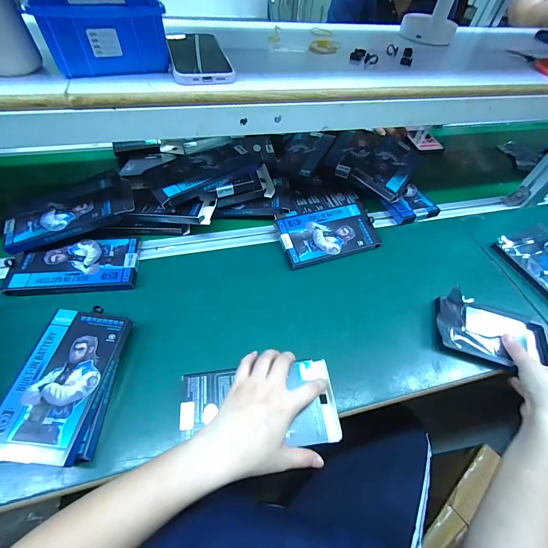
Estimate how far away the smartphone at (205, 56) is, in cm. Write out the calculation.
Edge pixels: (171, 69), (233, 69)
Real size across the line of sight ≈ 8.5 cm
Size in pixels = 233 - 171 = 62 px
Focal length ≈ 290 px
Depth = focal length * real size / size in pixels = 290 * 8.5 / 62 = 39.8 cm
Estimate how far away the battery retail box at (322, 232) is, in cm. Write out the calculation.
Edge pixels: (281, 246), (371, 222)
Real size across the line of sight ≈ 16.9 cm
Size in pixels = sqrt((371 - 281)^2 + (246 - 222)^2) = 93 px
Depth = focal length * real size / size in pixels = 290 * 16.9 / 93 = 52.7 cm
